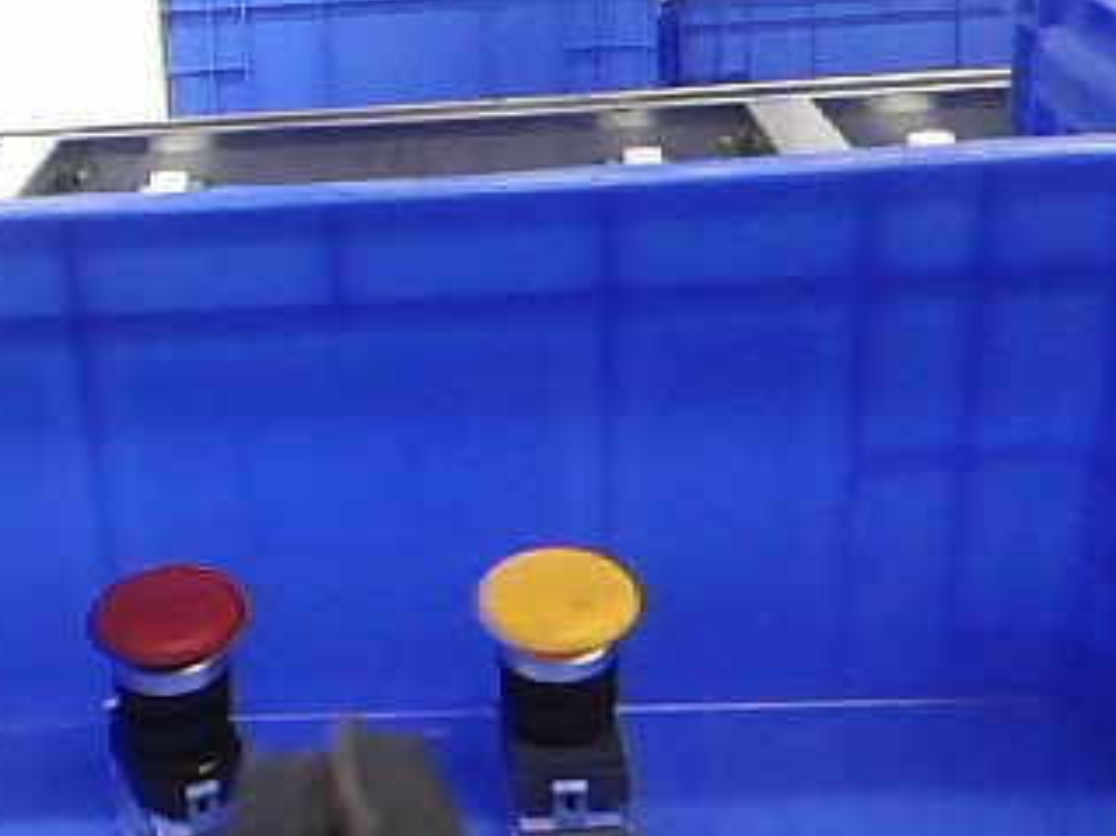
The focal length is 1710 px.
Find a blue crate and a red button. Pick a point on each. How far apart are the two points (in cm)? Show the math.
Blue crate: at (564, 22), depth ~ 134.5 cm
Red button: at (176, 617), depth ~ 40.4 cm
Offset across the image ~ 41.6 cm
Depth offset = 134.5 - 40.4 = 94.1 cm
Total distance = sqrt(offset across the image**2 + depth offset**2) = sqrt(41.6**2 + 94.1**2) = 102.9 cm
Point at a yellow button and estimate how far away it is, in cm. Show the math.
Position in the image: (558, 603)
Edges: (477, 603), (638, 603)
Apparent size = 638 - 477 = 161 px
Actual size ~ 3.7 cm
Depth = focal length * actual size / apparent size = 1710 * 3.7 / 161 = 39.3 cm
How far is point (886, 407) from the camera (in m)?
0.438
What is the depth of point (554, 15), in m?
1.344
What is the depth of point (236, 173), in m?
1.054
